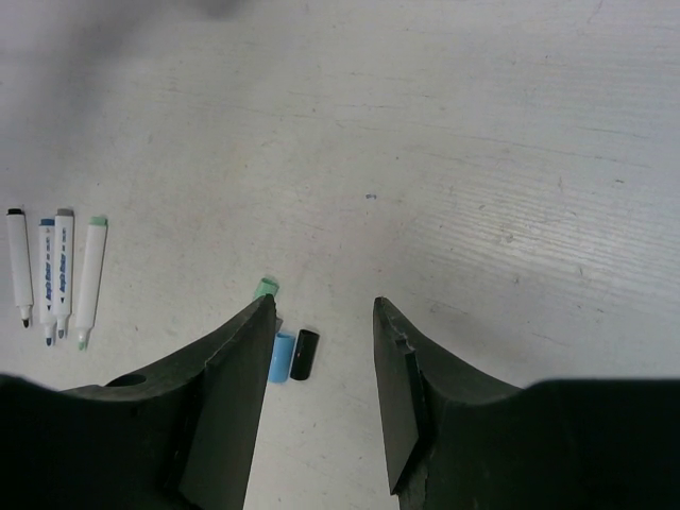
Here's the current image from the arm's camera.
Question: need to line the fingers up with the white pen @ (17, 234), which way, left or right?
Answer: left

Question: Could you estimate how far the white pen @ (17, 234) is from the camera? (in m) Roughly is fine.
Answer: 0.39

